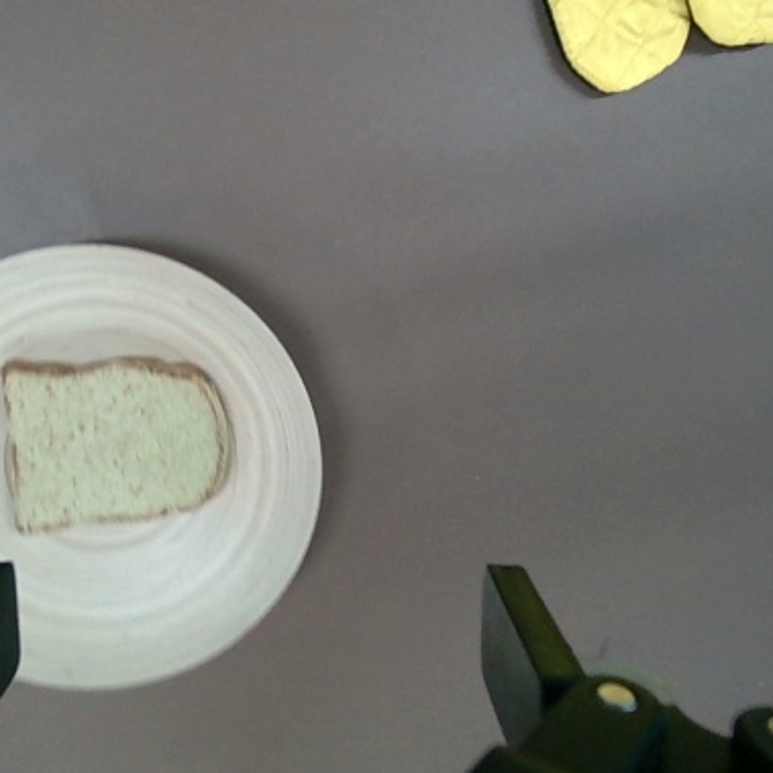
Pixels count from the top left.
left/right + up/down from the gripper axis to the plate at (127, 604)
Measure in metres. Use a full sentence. The sideways and vertical offset from the gripper's axis to the plate at (127, 604) is 0.112 m left and 0.178 m down.
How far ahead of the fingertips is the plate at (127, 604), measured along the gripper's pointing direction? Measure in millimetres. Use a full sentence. Measured along the approach axis, the fingertips are short of the plate at (127, 604) by 378 mm.
